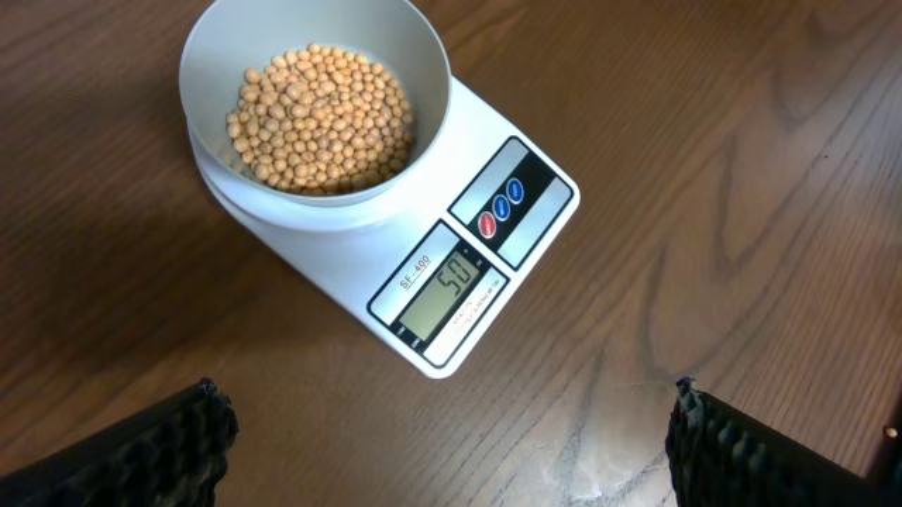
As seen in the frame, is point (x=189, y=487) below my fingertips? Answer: yes
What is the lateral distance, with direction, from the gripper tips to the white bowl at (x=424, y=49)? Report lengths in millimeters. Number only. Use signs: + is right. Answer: -15
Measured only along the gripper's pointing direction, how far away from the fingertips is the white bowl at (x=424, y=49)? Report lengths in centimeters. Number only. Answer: 18.5
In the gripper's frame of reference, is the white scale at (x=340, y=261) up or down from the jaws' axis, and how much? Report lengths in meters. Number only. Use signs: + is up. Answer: -0.042
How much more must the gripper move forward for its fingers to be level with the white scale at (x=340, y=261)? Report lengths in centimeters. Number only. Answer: 15.4
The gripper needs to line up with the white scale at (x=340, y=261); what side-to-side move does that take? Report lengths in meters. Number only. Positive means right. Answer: -0.063
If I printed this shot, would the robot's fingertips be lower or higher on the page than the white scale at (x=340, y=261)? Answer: lower
